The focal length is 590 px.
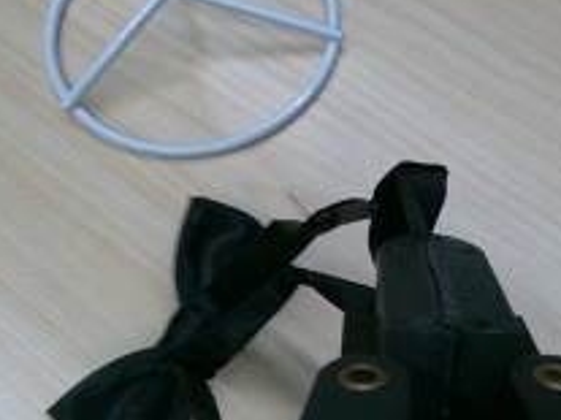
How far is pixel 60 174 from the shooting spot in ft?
0.888

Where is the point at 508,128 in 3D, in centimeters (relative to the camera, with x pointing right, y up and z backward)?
(10.3, 3.7, -25.5)

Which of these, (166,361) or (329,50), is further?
(329,50)

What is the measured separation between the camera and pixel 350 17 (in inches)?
11.27

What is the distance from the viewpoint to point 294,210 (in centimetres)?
25.2

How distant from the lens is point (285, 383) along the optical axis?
22.5 cm

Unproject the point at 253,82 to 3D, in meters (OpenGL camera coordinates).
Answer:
(-0.011, 0.058, -0.278)

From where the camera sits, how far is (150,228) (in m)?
0.256

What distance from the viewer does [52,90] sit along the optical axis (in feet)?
0.945

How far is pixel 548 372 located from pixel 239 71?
0.232m

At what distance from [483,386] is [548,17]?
252mm

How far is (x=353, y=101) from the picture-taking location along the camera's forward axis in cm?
26.9

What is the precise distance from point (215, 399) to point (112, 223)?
0.283ft

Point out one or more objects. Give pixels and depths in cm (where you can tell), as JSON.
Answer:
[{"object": "strap", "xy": [407, 199]}, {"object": "bow", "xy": [185, 329], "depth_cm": 21.7}, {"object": "base ring", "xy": [193, 36]}]

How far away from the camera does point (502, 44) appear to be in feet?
0.893

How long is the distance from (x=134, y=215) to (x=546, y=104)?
0.619 ft

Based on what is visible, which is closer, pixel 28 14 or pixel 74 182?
pixel 74 182

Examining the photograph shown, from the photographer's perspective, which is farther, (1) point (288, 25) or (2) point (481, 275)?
(1) point (288, 25)
